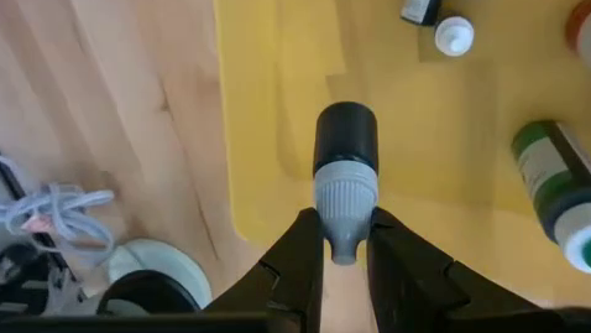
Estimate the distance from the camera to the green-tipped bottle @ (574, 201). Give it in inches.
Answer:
Roughly 6.5 in from the viewpoint.
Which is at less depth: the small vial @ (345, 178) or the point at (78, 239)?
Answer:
The small vial @ (345, 178) is closer.
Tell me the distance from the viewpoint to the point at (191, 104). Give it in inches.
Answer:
Its depth is about 11.4 in.
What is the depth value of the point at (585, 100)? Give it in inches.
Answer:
Maybe 8.6 in.
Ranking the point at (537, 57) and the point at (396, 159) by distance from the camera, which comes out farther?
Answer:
It's the point at (396, 159).
